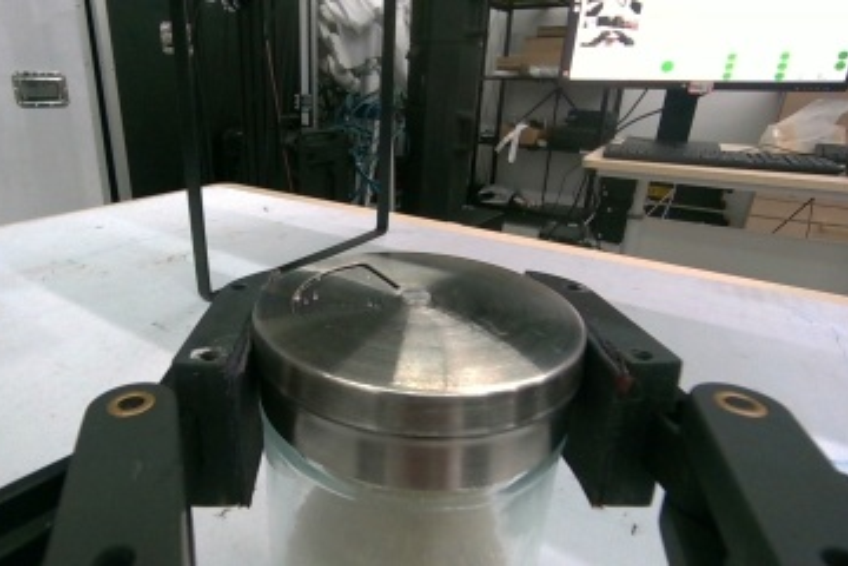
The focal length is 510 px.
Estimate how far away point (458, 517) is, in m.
0.070
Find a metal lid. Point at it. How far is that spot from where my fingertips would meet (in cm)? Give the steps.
Where the fingertips would meet: at (393, 311), depth ≈ 11.2 cm
Metal lid: at (418, 347), depth ≈ 7.3 cm
Ahead = object depth - fingertip depth = 7.3 - 11.2 = -3.9 cm
Right of the fingertips ≈ 0.0 cm
Down from the fingertips ≈ 0.3 cm
Total distance = √(ahead² + right² + down²) = √((-3.9)² + 0.0² + 0.3²) = 3.9 cm
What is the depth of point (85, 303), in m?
0.317
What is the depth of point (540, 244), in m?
0.444
